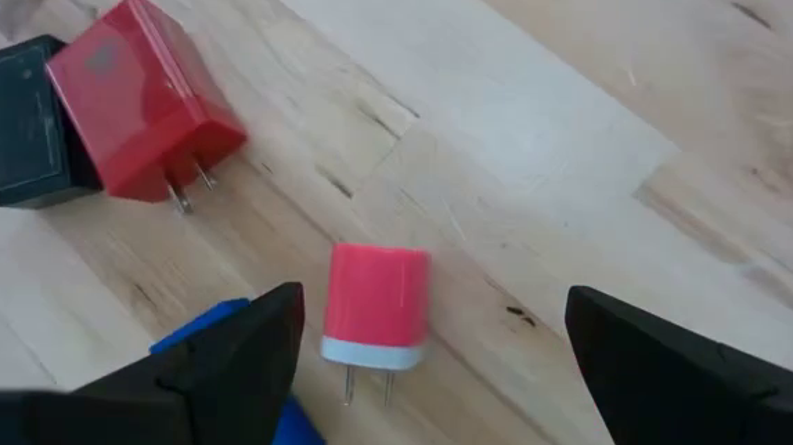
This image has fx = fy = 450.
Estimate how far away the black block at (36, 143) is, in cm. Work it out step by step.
True size ≈ 6.4 cm
Opposite edges: (11, 46), (52, 205)
Size in the image = sqrt((52 - 11)^2 + (205 - 46)^2) = 164 px
Depth = focal length * true size / size in the image = 450 * 6.4 / 164 = 17.6 cm
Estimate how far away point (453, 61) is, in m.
0.16
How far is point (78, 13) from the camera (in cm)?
19.0
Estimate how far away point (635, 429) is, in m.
0.08
